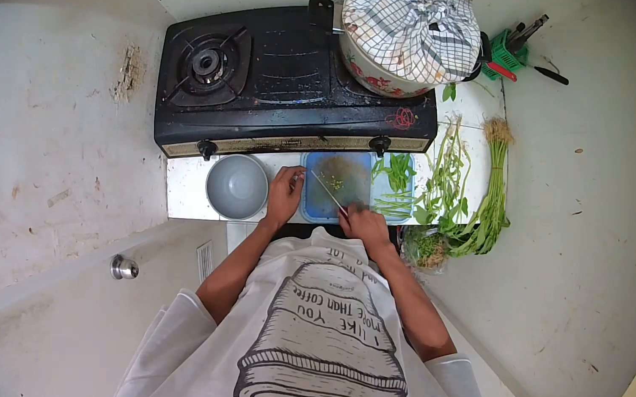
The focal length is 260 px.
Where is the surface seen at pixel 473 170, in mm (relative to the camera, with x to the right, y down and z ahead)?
(485, -86, 704)

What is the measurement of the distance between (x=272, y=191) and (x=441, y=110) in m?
0.547

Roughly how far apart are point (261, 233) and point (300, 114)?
0.897 ft

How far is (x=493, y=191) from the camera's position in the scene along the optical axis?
680 millimetres

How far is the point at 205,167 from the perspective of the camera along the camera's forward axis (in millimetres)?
686

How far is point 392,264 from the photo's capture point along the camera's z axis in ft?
1.633

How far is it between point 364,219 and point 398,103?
11.09 inches

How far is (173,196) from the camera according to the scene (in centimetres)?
68.7

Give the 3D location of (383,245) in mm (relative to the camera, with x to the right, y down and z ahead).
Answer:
(137, 99, 529)

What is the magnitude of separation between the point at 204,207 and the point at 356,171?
1.436 feet

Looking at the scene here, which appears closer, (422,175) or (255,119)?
(255,119)

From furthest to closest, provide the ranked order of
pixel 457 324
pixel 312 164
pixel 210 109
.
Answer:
1. pixel 457 324
2. pixel 312 164
3. pixel 210 109

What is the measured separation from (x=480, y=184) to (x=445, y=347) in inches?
21.23

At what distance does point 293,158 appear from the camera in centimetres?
67.0

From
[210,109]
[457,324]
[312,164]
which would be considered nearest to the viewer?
[210,109]

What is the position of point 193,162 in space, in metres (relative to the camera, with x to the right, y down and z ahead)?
(-0.354, -0.103, 0.679)

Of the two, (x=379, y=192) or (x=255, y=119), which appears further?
(x=379, y=192)

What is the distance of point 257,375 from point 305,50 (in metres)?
0.613

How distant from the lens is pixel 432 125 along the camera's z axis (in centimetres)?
56.8

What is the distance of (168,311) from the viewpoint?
284 millimetres

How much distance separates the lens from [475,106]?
689 millimetres

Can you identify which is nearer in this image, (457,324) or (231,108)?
(231,108)

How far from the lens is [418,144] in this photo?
624 millimetres
